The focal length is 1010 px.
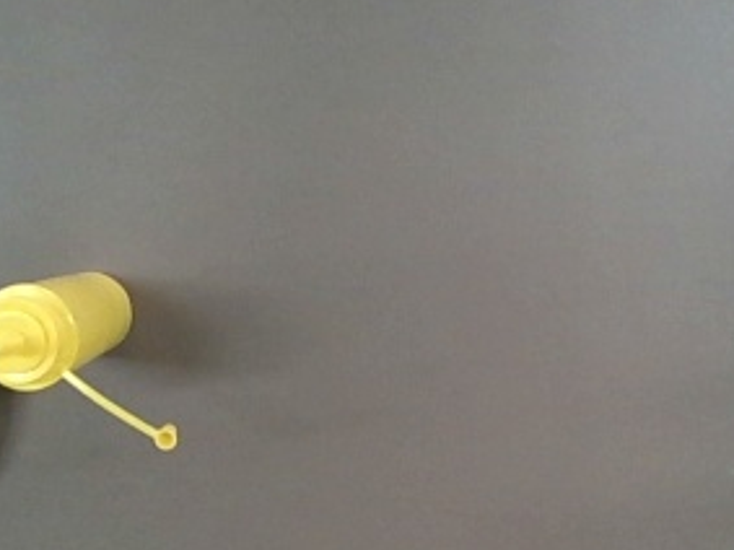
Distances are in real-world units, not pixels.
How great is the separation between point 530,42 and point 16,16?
0.286 m

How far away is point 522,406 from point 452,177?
13.9 centimetres

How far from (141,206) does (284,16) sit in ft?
0.434

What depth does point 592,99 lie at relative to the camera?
582 millimetres

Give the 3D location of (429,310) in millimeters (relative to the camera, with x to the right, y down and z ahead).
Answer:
(35, 21, 586)

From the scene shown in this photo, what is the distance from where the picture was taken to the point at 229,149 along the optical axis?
1.887 feet

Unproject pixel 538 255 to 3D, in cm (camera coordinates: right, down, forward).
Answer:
(9.8, -1.0, 58.7)

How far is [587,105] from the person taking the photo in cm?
58.3

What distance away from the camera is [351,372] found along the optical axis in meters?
0.586

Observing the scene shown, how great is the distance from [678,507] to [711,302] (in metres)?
0.124

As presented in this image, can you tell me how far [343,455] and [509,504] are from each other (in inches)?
4.10

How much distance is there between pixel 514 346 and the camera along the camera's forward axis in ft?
1.934

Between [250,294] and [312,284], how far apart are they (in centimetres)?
3.6

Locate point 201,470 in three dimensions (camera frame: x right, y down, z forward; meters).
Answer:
(-0.099, 0.117, 0.586)

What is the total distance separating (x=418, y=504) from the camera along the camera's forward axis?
593mm

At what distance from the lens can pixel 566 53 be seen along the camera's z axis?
0.580m

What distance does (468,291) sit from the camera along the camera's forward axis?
58.6cm

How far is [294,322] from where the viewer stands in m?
0.582
